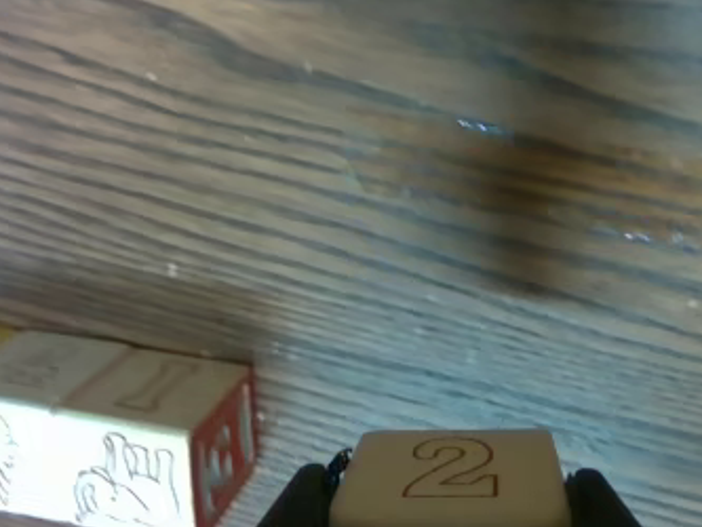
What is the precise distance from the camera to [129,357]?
172mm

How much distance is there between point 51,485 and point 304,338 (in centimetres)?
6.1

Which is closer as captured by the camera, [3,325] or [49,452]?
[49,452]

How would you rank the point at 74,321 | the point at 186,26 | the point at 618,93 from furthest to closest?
1. the point at 74,321
2. the point at 186,26
3. the point at 618,93

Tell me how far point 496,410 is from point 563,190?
53 mm

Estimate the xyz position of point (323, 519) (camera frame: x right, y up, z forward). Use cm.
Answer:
(-0.3, -2.9, 7.9)

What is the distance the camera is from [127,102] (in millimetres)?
155

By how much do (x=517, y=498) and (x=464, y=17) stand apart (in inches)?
3.45

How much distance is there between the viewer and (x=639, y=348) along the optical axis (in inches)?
5.38

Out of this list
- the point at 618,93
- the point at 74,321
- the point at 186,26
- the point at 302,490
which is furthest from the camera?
the point at 74,321

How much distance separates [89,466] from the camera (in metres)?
0.154

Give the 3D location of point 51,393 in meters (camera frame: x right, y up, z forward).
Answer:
(-0.062, -0.027, 0.159)

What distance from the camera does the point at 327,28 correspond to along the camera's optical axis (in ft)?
0.444

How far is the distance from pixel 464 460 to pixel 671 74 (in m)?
0.080

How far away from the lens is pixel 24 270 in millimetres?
181

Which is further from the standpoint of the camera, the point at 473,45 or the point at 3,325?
the point at 3,325

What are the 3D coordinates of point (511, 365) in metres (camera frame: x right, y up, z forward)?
(0.036, -0.023, 0.148)

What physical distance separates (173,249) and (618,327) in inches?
3.97

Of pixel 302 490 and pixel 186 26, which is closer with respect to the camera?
pixel 302 490

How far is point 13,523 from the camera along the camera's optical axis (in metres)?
0.216

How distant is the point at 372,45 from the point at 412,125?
0.017m

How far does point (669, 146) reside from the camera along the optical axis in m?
0.121

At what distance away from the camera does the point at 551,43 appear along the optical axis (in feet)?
0.401
